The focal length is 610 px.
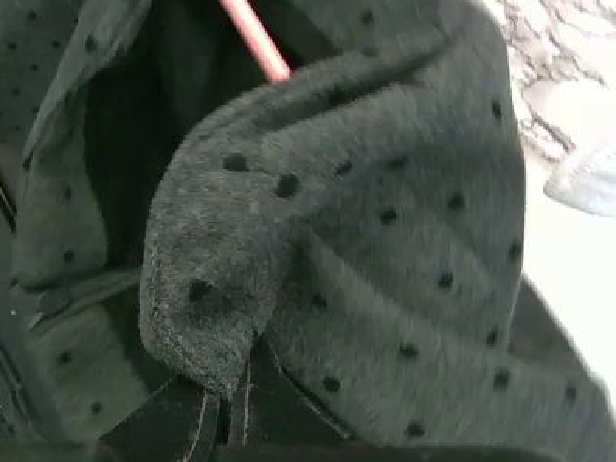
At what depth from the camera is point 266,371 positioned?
0.11 meters

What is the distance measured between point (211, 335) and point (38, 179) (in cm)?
10.5

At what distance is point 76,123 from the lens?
0.621 ft

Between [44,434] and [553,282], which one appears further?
[553,282]

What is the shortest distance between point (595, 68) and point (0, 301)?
42.0 centimetres

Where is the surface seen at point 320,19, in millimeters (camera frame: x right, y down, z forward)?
(3, -58, 169)

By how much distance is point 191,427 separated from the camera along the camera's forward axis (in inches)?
3.27

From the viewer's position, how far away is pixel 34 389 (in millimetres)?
367

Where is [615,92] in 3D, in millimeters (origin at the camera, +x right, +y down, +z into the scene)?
(203, -92, 421)

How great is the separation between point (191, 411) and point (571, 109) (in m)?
0.39

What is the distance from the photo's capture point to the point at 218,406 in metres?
0.09

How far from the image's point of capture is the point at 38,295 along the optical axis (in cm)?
19.7

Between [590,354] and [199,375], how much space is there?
34.9cm

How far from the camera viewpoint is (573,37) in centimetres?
42.7

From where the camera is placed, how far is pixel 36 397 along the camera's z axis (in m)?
0.37

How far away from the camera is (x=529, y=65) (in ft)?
1.38

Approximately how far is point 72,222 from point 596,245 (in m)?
0.33

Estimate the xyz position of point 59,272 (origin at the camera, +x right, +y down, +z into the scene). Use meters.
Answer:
(-0.083, 0.014, 0.197)

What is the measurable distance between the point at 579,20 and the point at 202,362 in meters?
0.41
